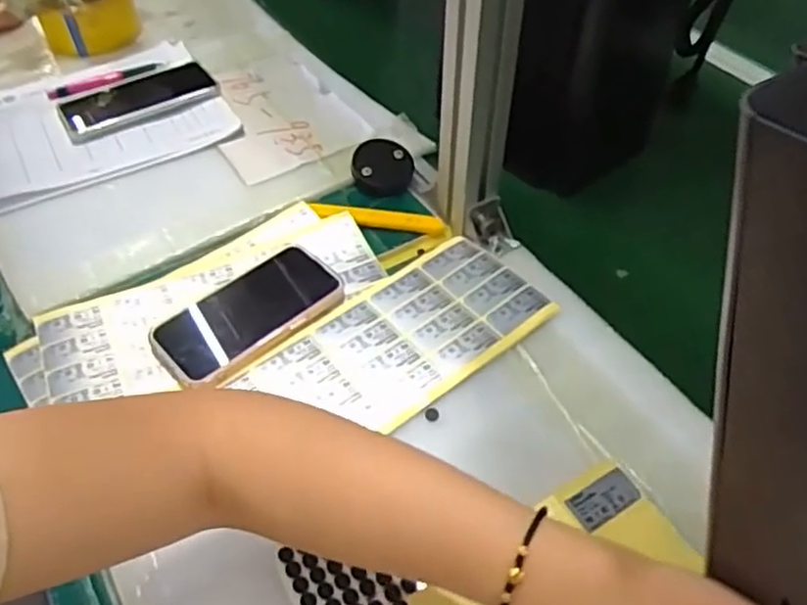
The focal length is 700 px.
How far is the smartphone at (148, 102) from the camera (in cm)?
77.3
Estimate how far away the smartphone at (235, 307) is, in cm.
57.0
